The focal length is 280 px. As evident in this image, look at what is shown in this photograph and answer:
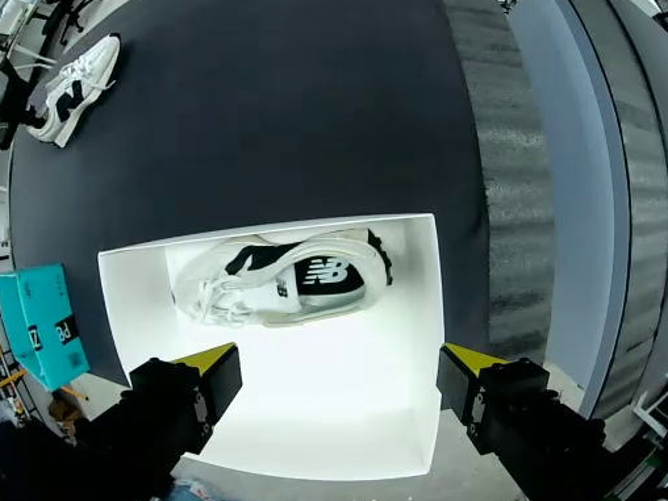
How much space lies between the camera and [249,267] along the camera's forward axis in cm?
30.1

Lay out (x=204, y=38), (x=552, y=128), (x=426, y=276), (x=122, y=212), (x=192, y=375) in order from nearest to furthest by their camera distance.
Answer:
1. (x=192, y=375)
2. (x=426, y=276)
3. (x=552, y=128)
4. (x=204, y=38)
5. (x=122, y=212)

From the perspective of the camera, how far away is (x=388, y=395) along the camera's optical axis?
37.5 cm

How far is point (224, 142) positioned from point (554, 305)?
22.38 inches

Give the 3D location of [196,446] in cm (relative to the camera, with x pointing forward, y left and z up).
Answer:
(6.5, 4.4, -6.3)

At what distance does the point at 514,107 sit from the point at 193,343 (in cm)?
62.7

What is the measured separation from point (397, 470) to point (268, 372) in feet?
0.779

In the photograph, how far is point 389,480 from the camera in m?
0.267

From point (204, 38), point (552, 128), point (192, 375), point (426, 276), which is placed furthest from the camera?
point (204, 38)

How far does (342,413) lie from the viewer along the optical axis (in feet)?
1.264

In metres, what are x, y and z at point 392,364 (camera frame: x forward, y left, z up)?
(0.368, -0.083, -0.164)

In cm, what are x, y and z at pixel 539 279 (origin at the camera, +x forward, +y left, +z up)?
(33.5, -31.0, -4.6)

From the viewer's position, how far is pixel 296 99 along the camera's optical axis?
34.0 cm

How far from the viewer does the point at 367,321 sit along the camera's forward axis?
0.365m

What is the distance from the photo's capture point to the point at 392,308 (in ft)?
1.177

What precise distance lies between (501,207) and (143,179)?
56.0cm

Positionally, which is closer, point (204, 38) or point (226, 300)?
point (226, 300)

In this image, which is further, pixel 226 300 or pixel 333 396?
pixel 333 396

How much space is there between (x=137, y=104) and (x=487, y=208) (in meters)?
0.615

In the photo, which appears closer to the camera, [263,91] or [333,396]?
[263,91]

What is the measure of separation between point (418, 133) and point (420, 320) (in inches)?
9.25

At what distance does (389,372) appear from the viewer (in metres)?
0.370

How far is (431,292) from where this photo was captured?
0.762 feet
